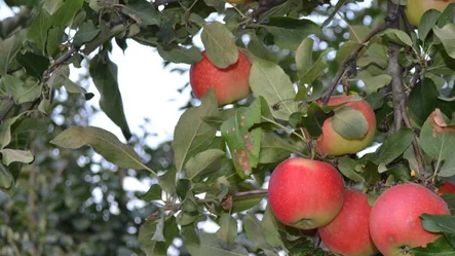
Lengthwise, the green leaf at (101,146) comes in at around 3.7 inches.
The ripe red apple at (404,220) is at a depth of 39.4 inches.
In the real scene, the ripe red apple at (404,220) and the green leaf at (101,146) are separated by 11.9 inches, point to point.
